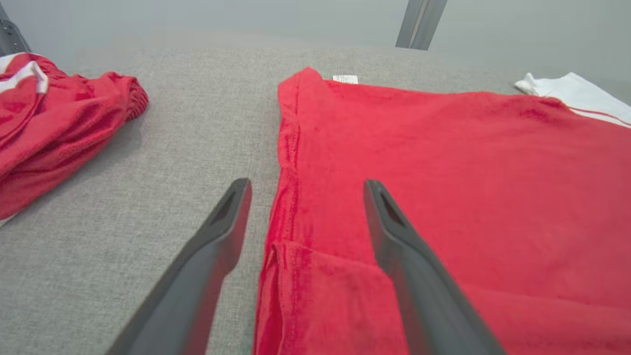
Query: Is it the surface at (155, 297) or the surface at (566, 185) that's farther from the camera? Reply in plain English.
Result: Of the pair the surface at (155, 297) and the surface at (566, 185), the one farther out is the surface at (566, 185).
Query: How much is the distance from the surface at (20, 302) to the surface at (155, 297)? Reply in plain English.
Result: distance from the surface at (20, 302) to the surface at (155, 297) is roughly 0.152 m
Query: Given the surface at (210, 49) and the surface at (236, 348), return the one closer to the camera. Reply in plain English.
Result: Of the surface at (210, 49) and the surface at (236, 348), the lower depth value goes to the surface at (236, 348).
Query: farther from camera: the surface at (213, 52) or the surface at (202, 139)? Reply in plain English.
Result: Of the surface at (213, 52) and the surface at (202, 139), the more distant from the viewpoint is the surface at (213, 52).
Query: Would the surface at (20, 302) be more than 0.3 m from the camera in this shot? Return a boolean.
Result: false
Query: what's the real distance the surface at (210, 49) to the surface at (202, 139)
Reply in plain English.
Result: Measured in 3D, the distance from the surface at (210, 49) to the surface at (202, 139) is 0.165 m.
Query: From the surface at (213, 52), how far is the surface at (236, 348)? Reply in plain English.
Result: distance from the surface at (213, 52) to the surface at (236, 348) is roughly 0.306 m
